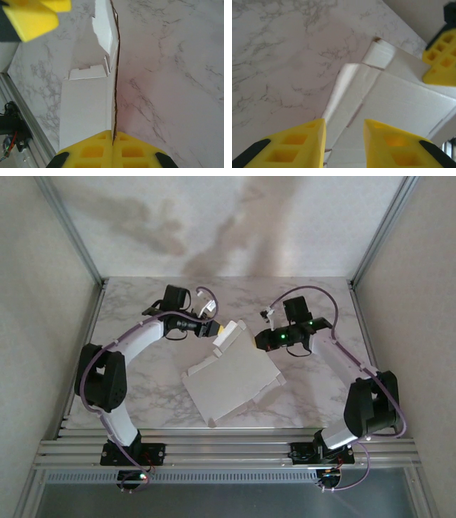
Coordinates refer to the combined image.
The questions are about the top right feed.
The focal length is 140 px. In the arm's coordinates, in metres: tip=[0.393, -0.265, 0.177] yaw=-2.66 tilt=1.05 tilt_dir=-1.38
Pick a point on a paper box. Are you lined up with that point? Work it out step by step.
Paper box: at (400, 101)
Spot straight below the gripper: (301, 139)
Gap right in the picture ≈ 0.096 m
Gap up in the picture ≈ 0.043 m
Picture right, in the arm's axes = (cos(yaw), sin(yaw)) = (cos(-2.66), sin(-2.66)) = (-0.886, -0.463)
Picture up, in the arm's axes = (-sin(yaw), cos(yaw)) = (0.463, -0.886)
Move = gap right × picture right + gap up × picture up = 0.096 × (-0.886, -0.463) + 0.043 × (0.463, -0.886) = (-0.065, -0.083) m
Target = tip + move = (0.393, -0.265) + (-0.065, -0.083) = (0.328, -0.348) m
Length of the move = √((-0.065)² + (-0.083)²) = 0.105 m
Lined up (within 0.02 m)? 0.105 ≥ 0.02, so no
